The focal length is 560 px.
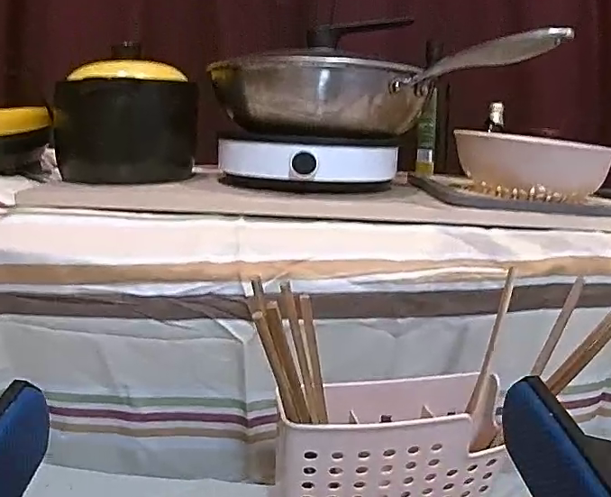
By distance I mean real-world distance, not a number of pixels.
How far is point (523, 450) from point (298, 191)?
24.37 inches

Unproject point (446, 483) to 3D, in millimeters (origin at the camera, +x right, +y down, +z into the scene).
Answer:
(113, 185, 401)

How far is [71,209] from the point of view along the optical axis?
2.039ft

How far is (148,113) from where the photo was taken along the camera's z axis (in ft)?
2.34

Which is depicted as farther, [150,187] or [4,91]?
[4,91]

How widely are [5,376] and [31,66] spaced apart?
0.69 meters

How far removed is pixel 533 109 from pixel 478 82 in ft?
0.44

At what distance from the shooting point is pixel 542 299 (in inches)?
22.84

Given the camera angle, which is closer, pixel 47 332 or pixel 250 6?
pixel 47 332

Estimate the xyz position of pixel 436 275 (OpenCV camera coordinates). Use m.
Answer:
(0.138, 0.029, 0.574)

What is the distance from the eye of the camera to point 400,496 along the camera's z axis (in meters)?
0.40

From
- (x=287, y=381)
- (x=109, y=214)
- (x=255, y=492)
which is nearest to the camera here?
(x=287, y=381)

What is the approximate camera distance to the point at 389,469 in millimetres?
388

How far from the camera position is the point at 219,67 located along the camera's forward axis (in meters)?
0.70

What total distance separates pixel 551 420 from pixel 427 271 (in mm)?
484

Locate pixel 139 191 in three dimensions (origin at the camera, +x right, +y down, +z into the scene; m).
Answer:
(-0.215, -0.073, 0.694)

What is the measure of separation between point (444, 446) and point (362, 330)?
20.7cm

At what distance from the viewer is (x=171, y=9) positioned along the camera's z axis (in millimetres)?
1021

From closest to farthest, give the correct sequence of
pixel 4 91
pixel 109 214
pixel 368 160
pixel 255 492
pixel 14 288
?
1. pixel 255 492
2. pixel 14 288
3. pixel 109 214
4. pixel 368 160
5. pixel 4 91

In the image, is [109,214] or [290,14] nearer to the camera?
[109,214]

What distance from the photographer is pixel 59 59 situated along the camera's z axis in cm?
97.7

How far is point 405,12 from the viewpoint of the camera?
1.02 m

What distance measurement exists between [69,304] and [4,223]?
137 millimetres
